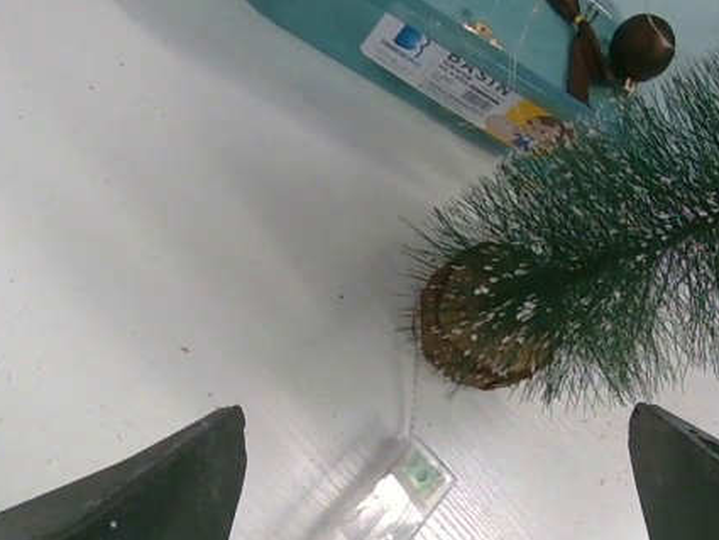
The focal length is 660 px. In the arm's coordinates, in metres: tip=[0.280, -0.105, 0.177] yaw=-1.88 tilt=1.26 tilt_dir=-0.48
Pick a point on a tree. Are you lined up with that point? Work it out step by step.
Tree: pixel (699, 234)
Where the gripper would land if it went straight down: (261, 497)
Error right in the picture ≈ 0.111 m
Error up in the picture ≈ 0.082 m
Picture right, in the arm's axes = (cos(yaw), sin(yaw)) = (cos(-1.88), sin(-1.88)) = (-0.304, -0.953)
Picture up, in the arm's axes = (-sin(yaw), cos(yaw)) = (0.953, -0.304)
Move = error right × picture right + error up × picture up = 0.111 × (-0.304, -0.953) + 0.082 × (0.953, -0.304) = (0.044, -0.131) m
New position = tip + move = (0.280, -0.105) + (0.044, -0.131) = (0.324, -0.236) m
Length of the move = √(0.044² + (-0.131)²) = 0.138 m
Lined up (within 0.02 m)? 0.138 ≥ 0.02, so no
